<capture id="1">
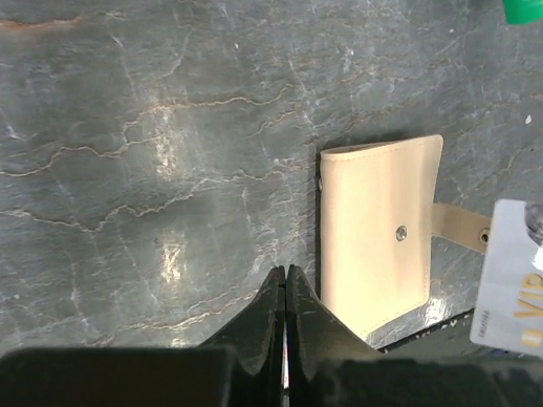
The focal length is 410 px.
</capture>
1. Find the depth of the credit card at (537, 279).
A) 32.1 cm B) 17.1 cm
B) 17.1 cm
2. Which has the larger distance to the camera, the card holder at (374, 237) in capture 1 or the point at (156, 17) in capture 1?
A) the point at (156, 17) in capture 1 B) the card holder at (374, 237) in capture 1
B) the card holder at (374, 237) in capture 1
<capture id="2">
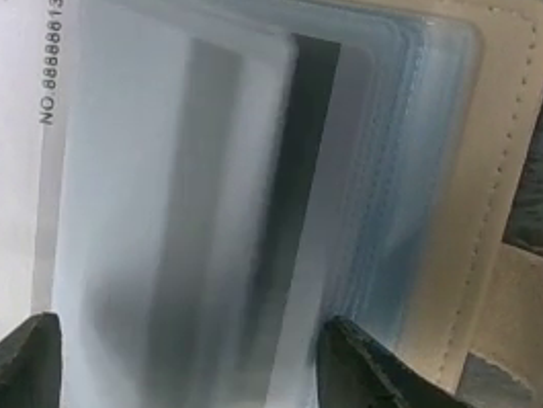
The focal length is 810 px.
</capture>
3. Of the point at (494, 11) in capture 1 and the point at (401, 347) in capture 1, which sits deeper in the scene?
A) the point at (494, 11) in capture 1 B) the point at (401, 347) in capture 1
B) the point at (401, 347) in capture 1
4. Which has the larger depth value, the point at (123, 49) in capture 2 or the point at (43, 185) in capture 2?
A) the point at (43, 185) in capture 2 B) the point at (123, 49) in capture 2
A) the point at (43, 185) in capture 2
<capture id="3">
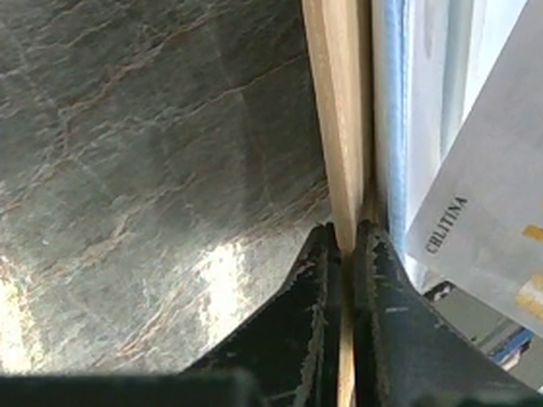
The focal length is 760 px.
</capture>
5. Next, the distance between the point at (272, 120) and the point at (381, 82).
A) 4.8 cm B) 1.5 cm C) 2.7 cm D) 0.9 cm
A) 4.8 cm
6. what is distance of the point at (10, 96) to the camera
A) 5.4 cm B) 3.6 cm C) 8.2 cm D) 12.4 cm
D) 12.4 cm
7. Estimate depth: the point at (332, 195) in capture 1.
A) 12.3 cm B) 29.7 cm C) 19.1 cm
C) 19.1 cm
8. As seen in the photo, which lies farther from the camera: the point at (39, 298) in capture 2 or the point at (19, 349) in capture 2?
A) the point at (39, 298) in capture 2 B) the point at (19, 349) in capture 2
A) the point at (39, 298) in capture 2
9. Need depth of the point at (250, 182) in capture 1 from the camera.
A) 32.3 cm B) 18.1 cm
B) 18.1 cm
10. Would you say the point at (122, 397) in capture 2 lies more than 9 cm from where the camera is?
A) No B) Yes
B) Yes
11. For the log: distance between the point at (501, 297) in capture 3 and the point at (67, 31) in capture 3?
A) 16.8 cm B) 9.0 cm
B) 9.0 cm
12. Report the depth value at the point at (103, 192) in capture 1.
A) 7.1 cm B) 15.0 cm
B) 15.0 cm
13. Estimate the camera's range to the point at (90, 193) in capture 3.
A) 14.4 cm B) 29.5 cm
A) 14.4 cm
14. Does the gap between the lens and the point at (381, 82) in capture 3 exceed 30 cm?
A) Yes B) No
B) No
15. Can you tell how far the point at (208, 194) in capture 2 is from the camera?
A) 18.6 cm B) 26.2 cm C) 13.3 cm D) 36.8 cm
C) 13.3 cm
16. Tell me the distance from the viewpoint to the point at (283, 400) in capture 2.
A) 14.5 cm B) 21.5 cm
A) 14.5 cm
